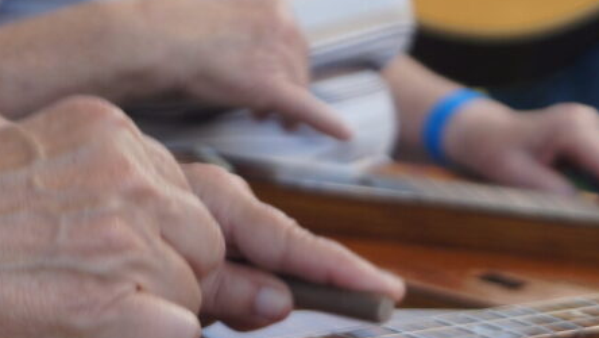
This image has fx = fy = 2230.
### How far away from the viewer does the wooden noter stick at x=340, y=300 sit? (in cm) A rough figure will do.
95

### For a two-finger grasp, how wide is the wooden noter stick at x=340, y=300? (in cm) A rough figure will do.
1

